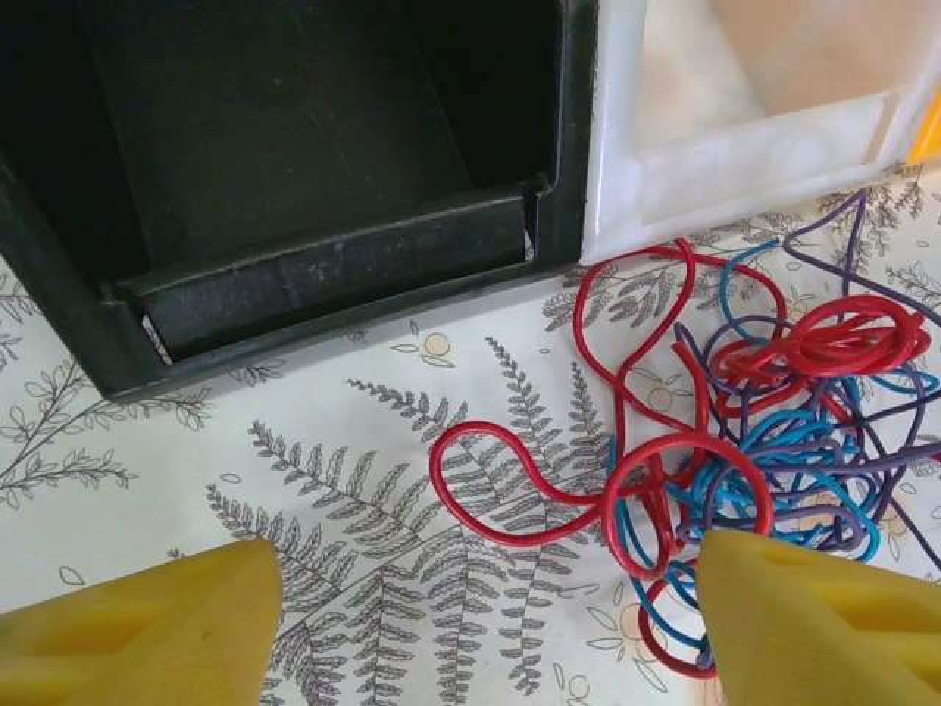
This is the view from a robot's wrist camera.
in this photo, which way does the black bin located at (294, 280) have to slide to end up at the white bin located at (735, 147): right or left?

Right.

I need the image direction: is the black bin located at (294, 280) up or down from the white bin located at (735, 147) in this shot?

Down.

